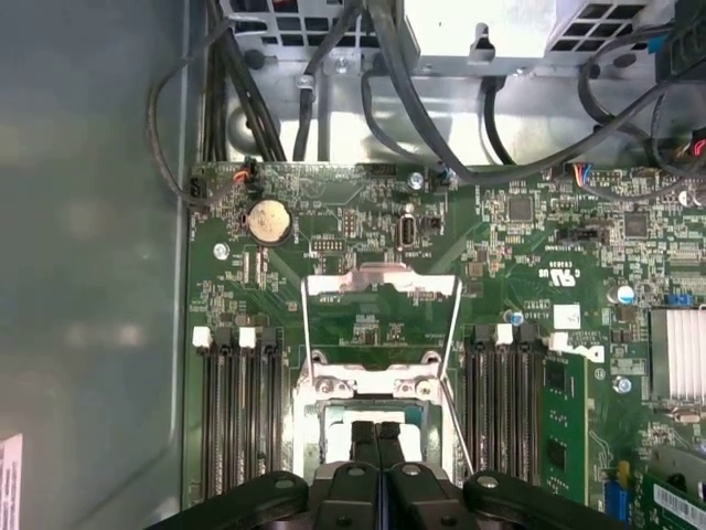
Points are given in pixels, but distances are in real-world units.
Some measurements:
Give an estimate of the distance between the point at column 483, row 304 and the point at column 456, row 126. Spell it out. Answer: four inches
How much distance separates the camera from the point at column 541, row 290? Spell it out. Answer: eight inches
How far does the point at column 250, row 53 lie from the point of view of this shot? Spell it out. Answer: nine inches
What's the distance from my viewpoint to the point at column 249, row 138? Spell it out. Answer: nine inches
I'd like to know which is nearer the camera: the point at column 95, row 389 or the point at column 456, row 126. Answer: the point at column 95, row 389
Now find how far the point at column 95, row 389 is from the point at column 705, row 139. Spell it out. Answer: eleven inches
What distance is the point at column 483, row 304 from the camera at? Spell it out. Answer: eight inches
